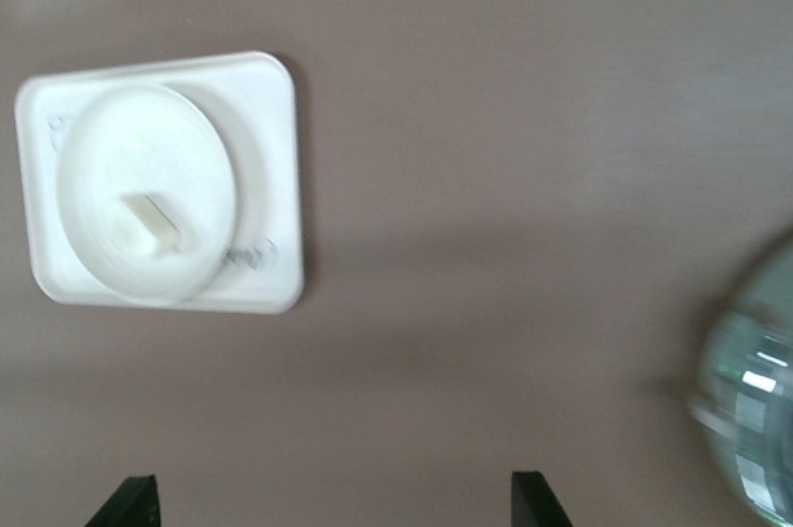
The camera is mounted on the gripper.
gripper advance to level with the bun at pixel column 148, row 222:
38.6cm.
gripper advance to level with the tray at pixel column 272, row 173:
36.5cm.
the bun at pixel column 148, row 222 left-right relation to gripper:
Left.
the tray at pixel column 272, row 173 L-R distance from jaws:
Left: 7.5cm.
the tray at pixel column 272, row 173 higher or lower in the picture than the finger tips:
Higher.
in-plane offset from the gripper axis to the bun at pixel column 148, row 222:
Left: 19.0cm; up: 5.6cm.
